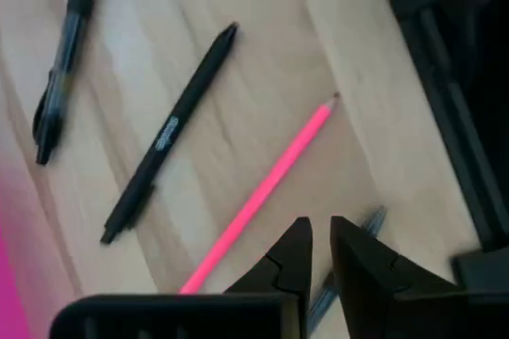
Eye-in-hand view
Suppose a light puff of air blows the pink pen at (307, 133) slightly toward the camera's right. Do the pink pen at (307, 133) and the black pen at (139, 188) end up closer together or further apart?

further apart

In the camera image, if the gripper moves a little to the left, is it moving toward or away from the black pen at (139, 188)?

toward

